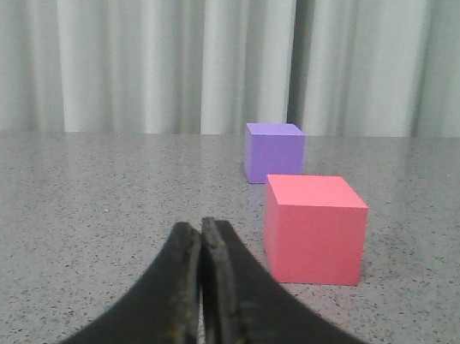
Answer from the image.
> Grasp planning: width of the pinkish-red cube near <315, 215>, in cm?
7.3 cm.
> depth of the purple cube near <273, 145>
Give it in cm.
47.5 cm.
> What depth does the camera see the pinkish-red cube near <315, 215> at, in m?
0.282 m.
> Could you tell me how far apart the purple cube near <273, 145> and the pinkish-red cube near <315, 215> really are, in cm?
19.9 cm.
